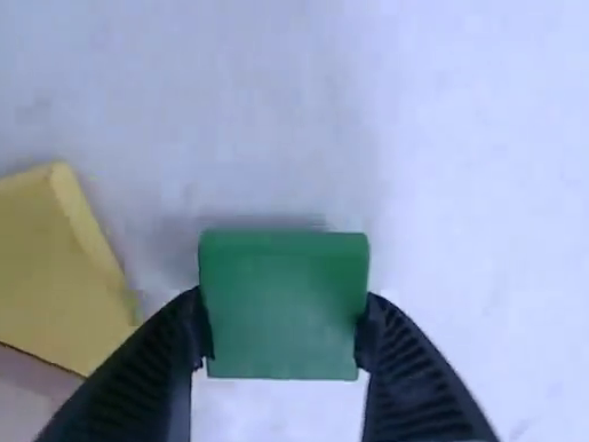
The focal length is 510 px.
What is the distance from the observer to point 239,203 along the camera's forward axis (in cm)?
12.0

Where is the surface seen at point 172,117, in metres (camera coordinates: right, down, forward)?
(-0.027, -0.022, 0.112)

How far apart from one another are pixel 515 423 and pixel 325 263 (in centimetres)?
8.1

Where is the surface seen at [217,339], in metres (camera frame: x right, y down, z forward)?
(-0.018, 0.028, 0.122)

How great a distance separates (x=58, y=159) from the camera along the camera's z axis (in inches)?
4.55

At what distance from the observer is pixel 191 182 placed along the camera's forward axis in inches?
4.65

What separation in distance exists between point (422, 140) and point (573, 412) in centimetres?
9.2

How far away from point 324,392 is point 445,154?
7.2 cm

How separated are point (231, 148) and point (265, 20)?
2.7 cm

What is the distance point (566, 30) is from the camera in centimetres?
10.6

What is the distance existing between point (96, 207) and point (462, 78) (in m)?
0.086

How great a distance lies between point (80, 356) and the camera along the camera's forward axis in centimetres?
12.7

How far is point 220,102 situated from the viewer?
0.363 feet

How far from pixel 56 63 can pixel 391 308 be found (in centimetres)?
9.0

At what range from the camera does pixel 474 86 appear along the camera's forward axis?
0.110m

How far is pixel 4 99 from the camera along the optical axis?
0.110 m

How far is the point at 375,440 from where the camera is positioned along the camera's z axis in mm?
82

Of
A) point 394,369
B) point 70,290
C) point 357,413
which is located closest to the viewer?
point 394,369

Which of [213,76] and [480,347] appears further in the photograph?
[480,347]

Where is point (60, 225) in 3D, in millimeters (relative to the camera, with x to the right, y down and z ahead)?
(-52, 1, 112)

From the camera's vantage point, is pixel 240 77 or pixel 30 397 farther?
pixel 30 397

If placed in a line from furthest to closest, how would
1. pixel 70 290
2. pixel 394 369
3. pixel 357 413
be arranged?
pixel 357 413, pixel 70 290, pixel 394 369

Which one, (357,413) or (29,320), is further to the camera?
(357,413)
